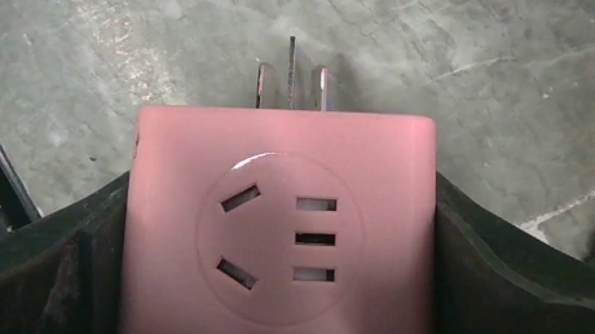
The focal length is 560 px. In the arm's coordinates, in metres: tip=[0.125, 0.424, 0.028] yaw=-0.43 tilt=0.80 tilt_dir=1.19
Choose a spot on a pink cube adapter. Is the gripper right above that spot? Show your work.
Pink cube adapter: at (277, 290)
Where the gripper would land: (287, 167)
Error right in the image ≈ 0.003 m
Error up in the image ≈ -0.012 m
Image right, in the arm's axes = (cos(yaw), sin(yaw)) = (cos(-0.43), sin(-0.43)) = (0.909, -0.417)
Image up, in the arm's axes = (-sin(yaw), cos(yaw)) = (0.417, 0.909)
Move = error right × image right + error up × image up = 0.003 × (0.909, -0.417) + (-0.012) × (0.417, 0.909) = (-0.002, -0.012) m
New position = tip + move = (0.125, 0.424) + (-0.002, -0.012) = (0.123, 0.412) m
Distance to move = √((-0.002)² + (-0.012)²) = 0.012 m
Lined up (within 0.02 m)? 0.012 < 0.02, so yes
